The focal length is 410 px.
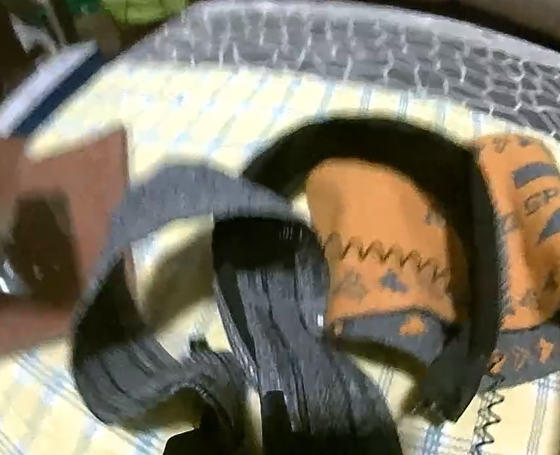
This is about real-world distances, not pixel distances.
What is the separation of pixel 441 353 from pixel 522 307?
5.8 centimetres

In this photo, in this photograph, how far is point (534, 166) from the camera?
196mm

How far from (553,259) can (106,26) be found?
1.486 metres

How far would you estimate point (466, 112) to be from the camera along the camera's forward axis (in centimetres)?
27.5

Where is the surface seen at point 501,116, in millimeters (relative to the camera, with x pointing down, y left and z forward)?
(-92, -172, 276)

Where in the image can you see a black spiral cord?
[476, 437]

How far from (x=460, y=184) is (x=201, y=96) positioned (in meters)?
0.216

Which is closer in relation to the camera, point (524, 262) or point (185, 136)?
point (524, 262)

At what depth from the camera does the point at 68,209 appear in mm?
235

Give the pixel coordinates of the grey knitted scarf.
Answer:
(179,332)

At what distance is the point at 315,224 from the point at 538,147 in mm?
148

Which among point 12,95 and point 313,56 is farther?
point 12,95

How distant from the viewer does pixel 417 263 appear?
157mm

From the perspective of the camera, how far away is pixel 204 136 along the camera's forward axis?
0.901 feet

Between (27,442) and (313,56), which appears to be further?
(313,56)

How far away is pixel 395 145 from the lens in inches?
7.58

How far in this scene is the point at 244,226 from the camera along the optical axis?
0.172 m

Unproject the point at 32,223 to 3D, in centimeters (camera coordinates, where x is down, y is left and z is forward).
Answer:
(-0.8, 16.1, 23.2)

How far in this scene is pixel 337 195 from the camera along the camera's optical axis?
0.636 ft
